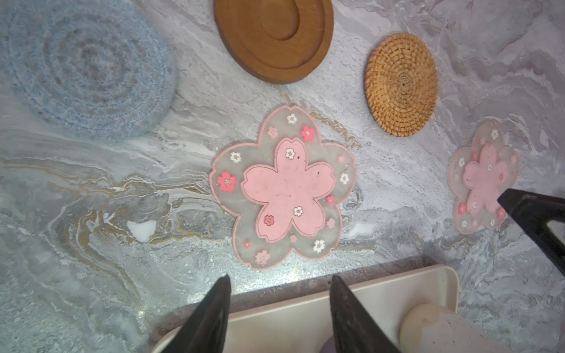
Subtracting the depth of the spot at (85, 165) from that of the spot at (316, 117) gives 2.1 in.
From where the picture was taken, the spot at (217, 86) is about 6.9 in away.
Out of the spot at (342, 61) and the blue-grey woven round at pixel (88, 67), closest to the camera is the blue-grey woven round at pixel (88, 67).
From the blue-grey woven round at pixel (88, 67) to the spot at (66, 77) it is 0.6 in.
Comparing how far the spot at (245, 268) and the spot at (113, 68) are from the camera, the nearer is the spot at (113, 68).
